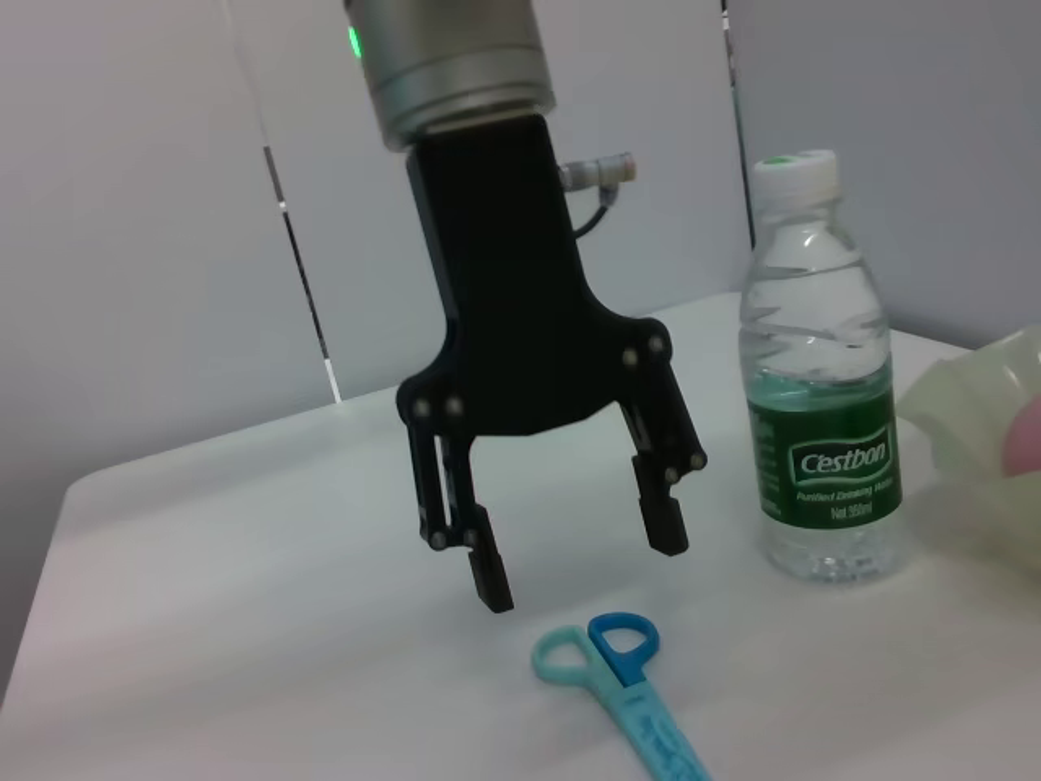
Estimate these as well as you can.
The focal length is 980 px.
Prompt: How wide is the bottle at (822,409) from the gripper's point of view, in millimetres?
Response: 58 millimetres

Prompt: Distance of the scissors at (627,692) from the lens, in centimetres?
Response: 36.9 centimetres

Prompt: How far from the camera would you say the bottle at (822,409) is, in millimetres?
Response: 391 millimetres

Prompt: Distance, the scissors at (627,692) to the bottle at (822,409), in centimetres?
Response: 13.4 centimetres

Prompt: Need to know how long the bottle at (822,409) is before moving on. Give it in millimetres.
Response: 176 millimetres

